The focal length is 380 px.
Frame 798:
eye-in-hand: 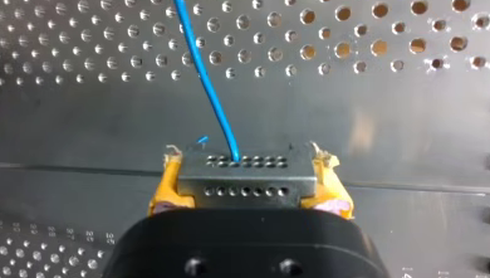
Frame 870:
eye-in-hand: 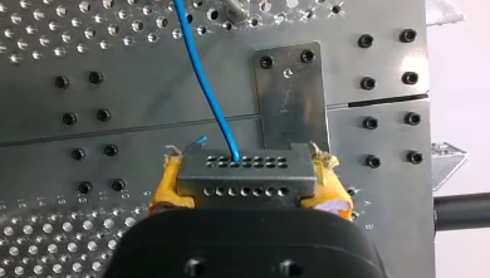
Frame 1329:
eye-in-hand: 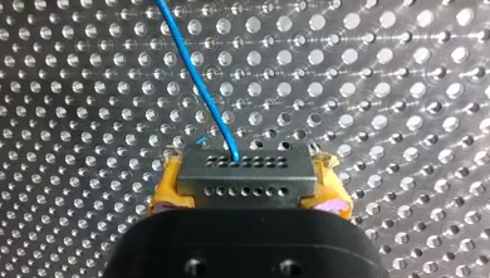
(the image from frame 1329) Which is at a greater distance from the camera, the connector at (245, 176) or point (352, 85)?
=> point (352, 85)
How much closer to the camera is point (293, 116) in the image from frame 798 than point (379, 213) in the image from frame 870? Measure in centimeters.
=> 6.7 cm
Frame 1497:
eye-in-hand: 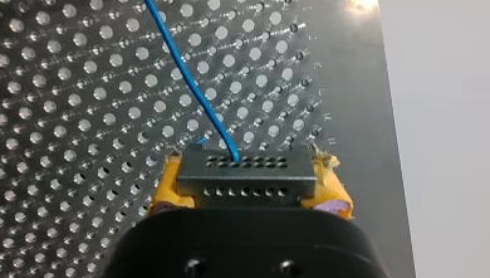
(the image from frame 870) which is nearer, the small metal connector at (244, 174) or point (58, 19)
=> the small metal connector at (244, 174)
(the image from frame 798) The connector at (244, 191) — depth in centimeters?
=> ~11.8 cm
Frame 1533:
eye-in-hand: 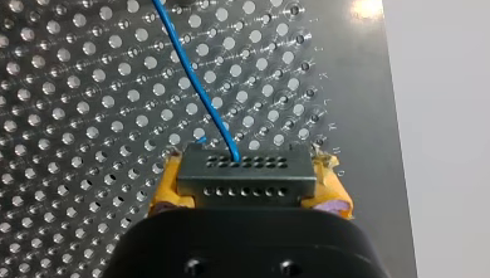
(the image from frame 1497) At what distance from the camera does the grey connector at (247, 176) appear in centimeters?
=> ~11.8 cm
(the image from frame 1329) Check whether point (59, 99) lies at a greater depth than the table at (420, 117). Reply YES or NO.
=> YES
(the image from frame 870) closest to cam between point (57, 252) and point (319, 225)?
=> point (319, 225)
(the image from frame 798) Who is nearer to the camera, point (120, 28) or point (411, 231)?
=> point (411, 231)
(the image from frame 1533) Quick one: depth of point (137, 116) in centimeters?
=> ~29.3 cm
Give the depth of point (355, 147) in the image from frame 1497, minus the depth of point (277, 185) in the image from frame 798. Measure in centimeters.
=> 18.4 cm
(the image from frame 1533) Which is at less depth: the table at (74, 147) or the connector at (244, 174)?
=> the connector
